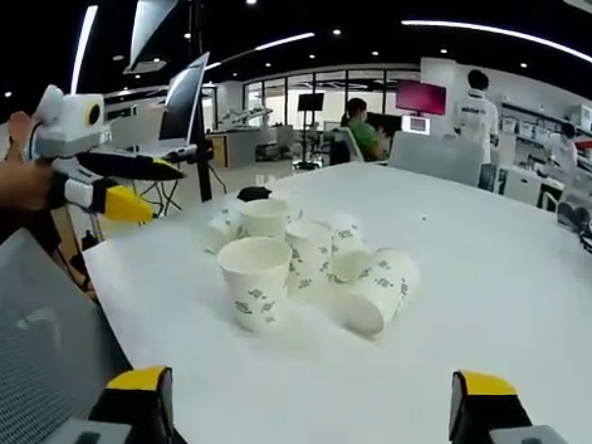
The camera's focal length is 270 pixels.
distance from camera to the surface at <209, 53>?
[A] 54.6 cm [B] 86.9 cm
A
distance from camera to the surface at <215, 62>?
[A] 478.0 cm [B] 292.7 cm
A
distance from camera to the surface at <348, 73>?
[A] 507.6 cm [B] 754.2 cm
A
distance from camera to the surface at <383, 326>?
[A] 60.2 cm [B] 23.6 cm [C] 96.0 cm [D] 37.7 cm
B
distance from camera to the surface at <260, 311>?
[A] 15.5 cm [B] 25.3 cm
B
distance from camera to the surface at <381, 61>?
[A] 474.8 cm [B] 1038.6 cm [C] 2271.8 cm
A
